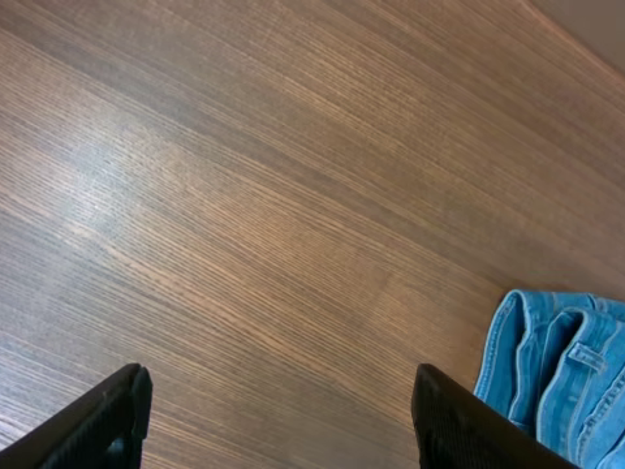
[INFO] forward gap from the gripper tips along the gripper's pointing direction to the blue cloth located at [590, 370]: 0.206 m.
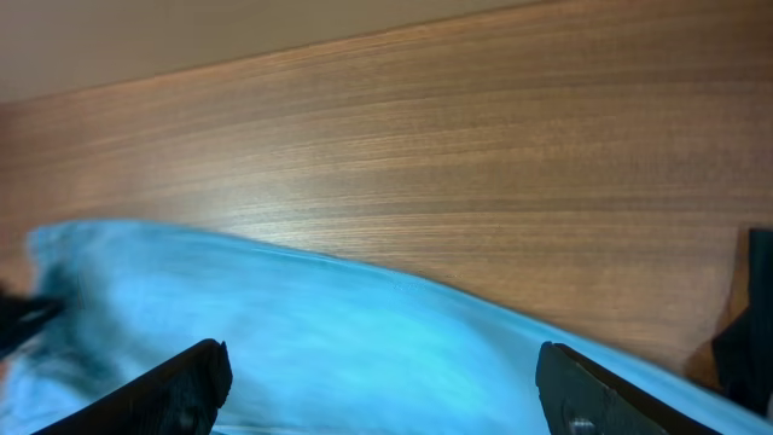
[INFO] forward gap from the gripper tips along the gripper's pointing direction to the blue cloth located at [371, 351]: 0.234 m.
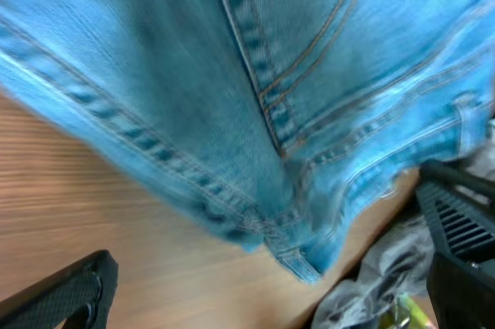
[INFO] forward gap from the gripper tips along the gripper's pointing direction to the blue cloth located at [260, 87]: 0.109 m.
